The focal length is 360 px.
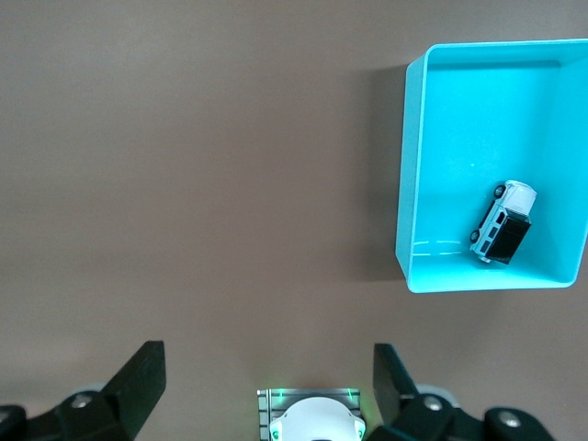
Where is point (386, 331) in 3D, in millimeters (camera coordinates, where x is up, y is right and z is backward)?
(-198, 163, -642)

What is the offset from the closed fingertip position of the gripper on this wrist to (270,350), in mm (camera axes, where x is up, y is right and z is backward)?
(-176, -36, -487)

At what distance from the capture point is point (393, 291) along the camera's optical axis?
0.62 m

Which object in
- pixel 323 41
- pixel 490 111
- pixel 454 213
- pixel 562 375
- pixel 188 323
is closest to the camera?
pixel 323 41

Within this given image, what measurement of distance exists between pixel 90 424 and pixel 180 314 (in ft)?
1.84

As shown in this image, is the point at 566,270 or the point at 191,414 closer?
the point at 566,270

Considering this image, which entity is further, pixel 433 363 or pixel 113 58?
pixel 433 363

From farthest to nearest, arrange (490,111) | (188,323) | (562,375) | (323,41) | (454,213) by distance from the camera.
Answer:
(562,375) → (188,323) → (454,213) → (490,111) → (323,41)

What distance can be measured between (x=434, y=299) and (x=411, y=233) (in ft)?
0.66

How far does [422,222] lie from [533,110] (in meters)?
0.23

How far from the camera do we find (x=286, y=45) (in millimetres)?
493

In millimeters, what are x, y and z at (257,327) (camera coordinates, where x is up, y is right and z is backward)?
(-189, -69, -635)

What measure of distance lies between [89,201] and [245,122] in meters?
0.28

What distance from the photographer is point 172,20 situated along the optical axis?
481 millimetres

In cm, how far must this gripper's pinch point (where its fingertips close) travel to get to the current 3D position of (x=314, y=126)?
41.8

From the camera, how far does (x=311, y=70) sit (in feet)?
1.65

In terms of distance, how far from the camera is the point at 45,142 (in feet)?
1.73

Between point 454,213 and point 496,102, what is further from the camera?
point 454,213

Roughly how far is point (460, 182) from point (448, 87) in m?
0.15

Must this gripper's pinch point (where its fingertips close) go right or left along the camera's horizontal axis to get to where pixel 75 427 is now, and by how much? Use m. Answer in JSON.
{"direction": "left", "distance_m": 0.048}

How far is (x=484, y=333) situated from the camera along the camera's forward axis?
64.7cm

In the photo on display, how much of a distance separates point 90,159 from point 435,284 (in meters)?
0.55

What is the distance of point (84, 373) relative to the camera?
662 millimetres

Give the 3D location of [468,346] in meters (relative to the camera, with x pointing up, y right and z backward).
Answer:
(-0.232, 0.319, -0.656)

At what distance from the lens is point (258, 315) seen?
62.7 cm

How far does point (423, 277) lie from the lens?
1.758ft

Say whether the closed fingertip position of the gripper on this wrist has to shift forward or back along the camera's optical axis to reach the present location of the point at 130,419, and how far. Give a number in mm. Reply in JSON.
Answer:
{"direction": "back", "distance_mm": 45}
